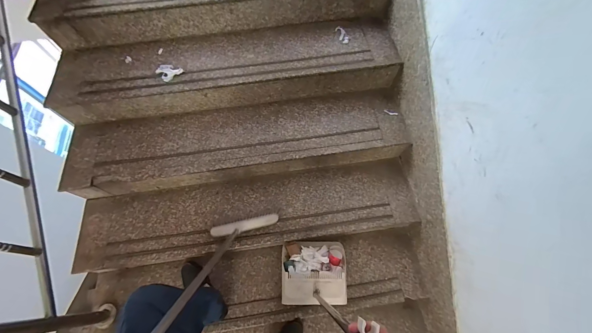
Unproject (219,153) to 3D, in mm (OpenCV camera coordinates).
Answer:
(-325, -54, 1066)

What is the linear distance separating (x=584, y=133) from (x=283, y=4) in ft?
3.561

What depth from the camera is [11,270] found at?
779 mm

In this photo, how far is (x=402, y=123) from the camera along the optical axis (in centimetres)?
112.3

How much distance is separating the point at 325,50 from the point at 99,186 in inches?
44.52

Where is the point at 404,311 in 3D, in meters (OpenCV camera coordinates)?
(0.522, 0.697, 1.206)

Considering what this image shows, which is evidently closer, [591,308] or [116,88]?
[591,308]

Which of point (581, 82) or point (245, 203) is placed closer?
point (581, 82)

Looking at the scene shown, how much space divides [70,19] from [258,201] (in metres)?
1.078

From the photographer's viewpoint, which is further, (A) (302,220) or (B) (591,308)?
(A) (302,220)

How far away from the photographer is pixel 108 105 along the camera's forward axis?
1.065m

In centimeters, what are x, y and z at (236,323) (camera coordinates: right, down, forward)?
(-25.5, 67.8, 107.8)

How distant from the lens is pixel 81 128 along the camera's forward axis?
1.134m

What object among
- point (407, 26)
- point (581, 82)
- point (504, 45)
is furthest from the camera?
point (407, 26)

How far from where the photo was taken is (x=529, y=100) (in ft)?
1.871

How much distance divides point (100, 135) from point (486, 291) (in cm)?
160.8

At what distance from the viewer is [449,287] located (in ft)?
3.153

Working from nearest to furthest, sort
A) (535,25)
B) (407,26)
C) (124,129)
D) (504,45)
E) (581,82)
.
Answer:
(581,82) → (535,25) → (504,45) → (407,26) → (124,129)

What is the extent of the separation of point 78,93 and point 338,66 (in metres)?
1.076

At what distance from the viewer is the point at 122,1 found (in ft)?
3.422

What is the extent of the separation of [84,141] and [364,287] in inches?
55.80

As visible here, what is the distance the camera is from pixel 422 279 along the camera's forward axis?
1166 millimetres

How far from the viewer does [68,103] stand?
104.7 cm
